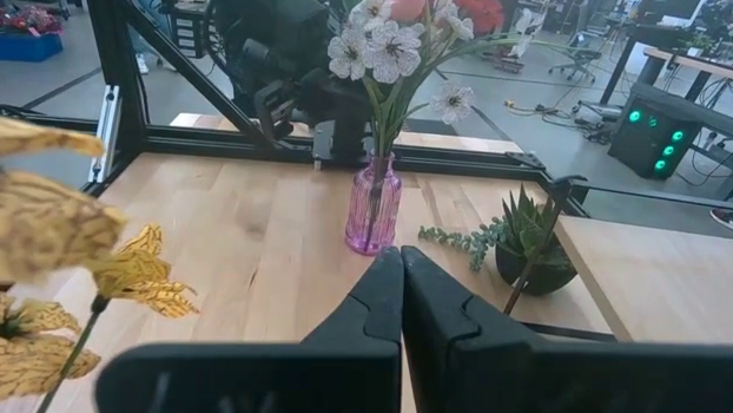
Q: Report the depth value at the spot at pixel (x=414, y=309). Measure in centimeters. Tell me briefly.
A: About 8.5 cm.
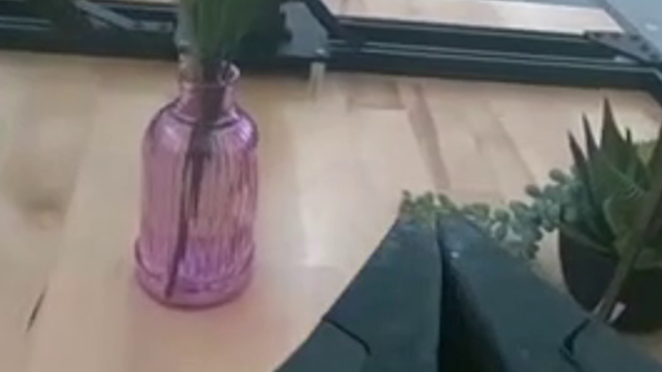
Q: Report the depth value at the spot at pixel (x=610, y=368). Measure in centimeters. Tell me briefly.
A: About 6.6 cm.
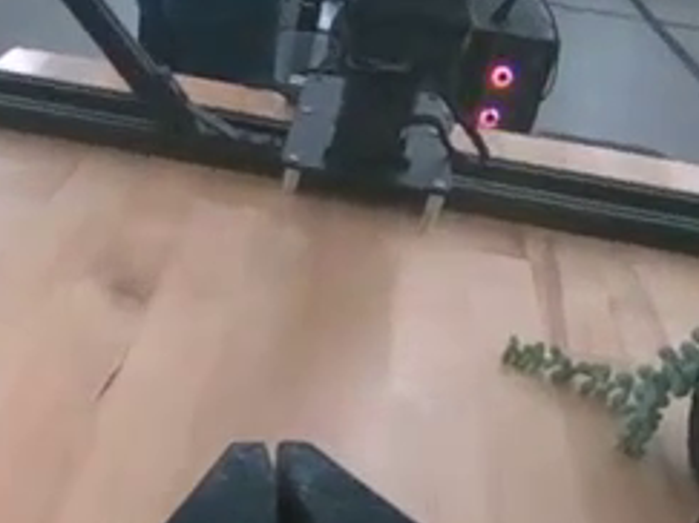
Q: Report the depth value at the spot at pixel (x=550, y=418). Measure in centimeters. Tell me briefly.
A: About 51.7 cm.
